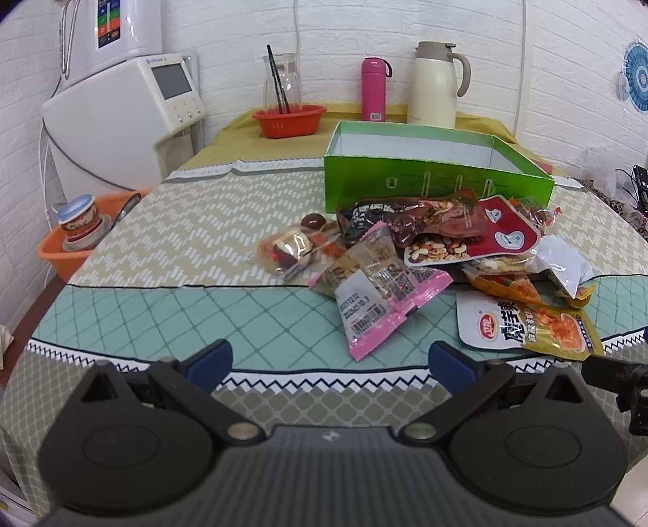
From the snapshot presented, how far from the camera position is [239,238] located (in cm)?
30.7

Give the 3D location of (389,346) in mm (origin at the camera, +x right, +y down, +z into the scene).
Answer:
(37, 51, 197)

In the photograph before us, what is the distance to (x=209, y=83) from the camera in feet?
2.258

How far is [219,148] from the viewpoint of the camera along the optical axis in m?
0.615

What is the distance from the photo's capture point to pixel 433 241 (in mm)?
238

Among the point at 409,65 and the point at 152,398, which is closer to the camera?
the point at 152,398

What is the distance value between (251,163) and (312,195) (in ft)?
0.630

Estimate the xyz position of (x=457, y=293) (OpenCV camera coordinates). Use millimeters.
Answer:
(100, 19, 232)

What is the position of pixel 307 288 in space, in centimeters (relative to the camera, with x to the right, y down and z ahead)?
(-2.2, 1.5, 24.5)

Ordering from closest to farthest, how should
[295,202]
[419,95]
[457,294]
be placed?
[457,294], [295,202], [419,95]

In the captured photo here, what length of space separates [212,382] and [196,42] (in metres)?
0.911

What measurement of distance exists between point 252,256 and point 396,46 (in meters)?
0.730

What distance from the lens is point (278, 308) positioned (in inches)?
8.96

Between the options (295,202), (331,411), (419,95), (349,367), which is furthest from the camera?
(419,95)

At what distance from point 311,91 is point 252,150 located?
0.304 m

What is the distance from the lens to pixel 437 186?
30.9 centimetres

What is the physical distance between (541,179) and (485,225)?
139 mm

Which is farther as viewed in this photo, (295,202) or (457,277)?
(295,202)

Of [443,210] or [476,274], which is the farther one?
[443,210]

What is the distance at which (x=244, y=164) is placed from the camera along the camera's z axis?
500 millimetres

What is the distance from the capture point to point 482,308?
0.215 m

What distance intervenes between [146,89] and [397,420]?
0.742 m

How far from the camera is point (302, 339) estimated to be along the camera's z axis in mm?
204
